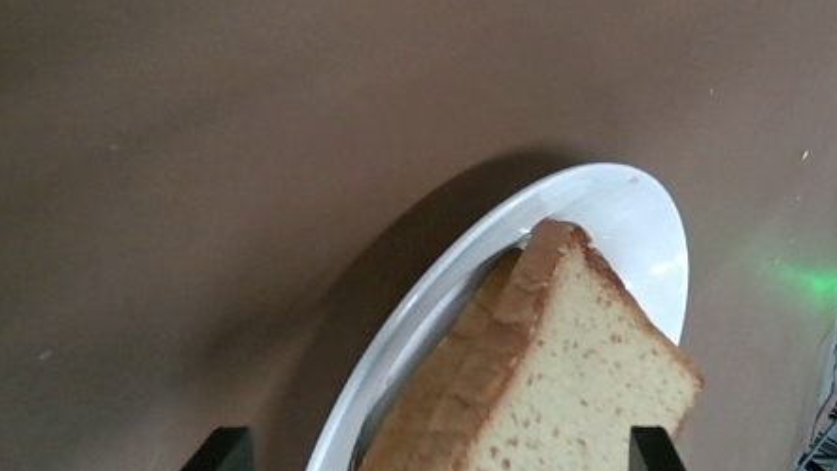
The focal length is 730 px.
With respect to the fingertips, the plate @ column 624, row 233 shows up on the right side of the frame.
Vertical direction in the photo, the plate @ column 624, row 233 to the bread @ column 541, row 447: down.
Horizontal direction the bread @ column 541, row 447 must be moved in the image to align with the gripper: left.
